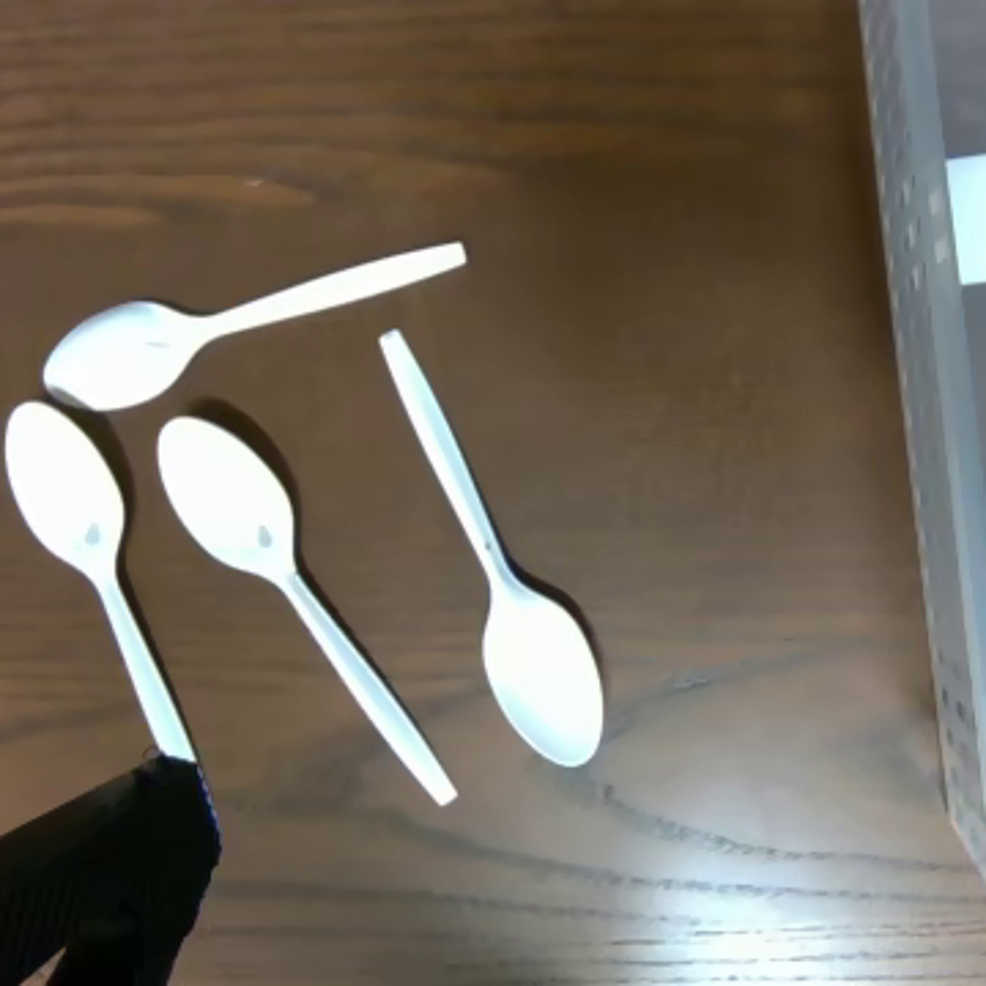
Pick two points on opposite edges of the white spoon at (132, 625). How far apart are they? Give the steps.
Real size ≈ 14.2 cm
Edges: (22, 404), (193, 747)
Size in pixels = √((193 − 22)² + (747 − 404)²) = 383 px
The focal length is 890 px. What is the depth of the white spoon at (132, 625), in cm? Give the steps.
Distance = focal length × real size ÷ size in pixels = 890 × 14.2 ÷ 383 = 33.0 cm
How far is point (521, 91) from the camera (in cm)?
32.5
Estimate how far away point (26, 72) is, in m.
0.338
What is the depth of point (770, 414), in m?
0.318
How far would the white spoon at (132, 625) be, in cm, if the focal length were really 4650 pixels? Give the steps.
Distance = focal length × real size ÷ size in pixels = 4650 × 14.2 ÷ 383 = 172.4 cm
